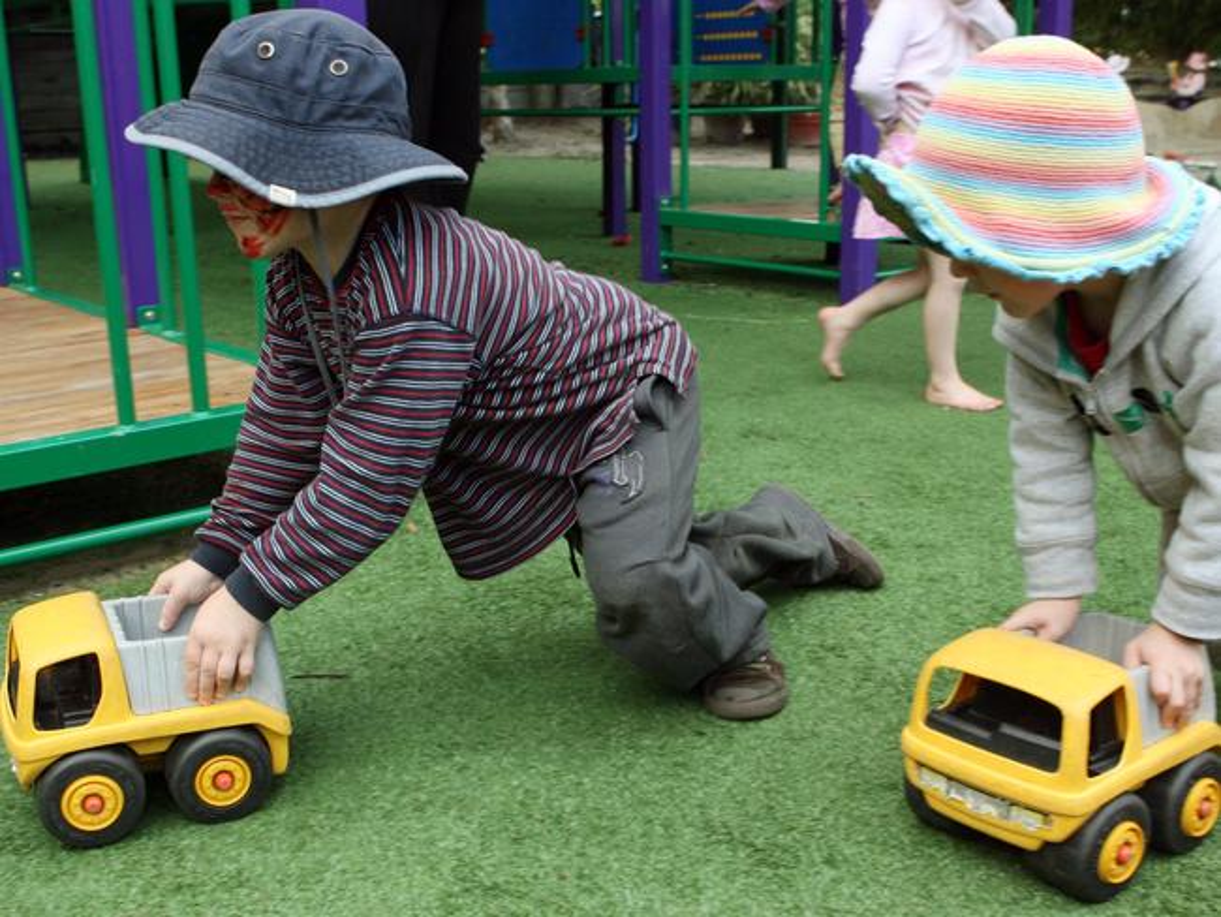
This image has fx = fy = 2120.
Operator: What's the z-distance of the child in rainbow hat at x=1082, y=324 from the camera in m? Round it.
Robot: 1.8
Operator: Identify the one closer to the camera: the brown shoe at x=748, y=690 or the rainbow striped sun hat at x=1035, y=171.
Robot: rainbow striped sun hat
Operator: How far back from the lens is the navy blue bucket hat at x=297, y=111 in m? Round it.
Robot: 1.7
Operator: How far does the child in striped shirt at x=449, y=393 lie from the point of view of this shot in m? Round it.
Robot: 1.8
Operator: Of the spot at pixel x=374, y=468 and the spot at pixel x=541, y=637, which has the smaller depth?
Robot: spot at pixel x=374, y=468
Operator: Could you check if the spot at pixel x=177, y=609 is closer to the camera than 4 m?
Robot: Yes.
Operator: please estimate depth for the spot at pixel x=387, y=247
Use m. Round it.
Robot: 1.8
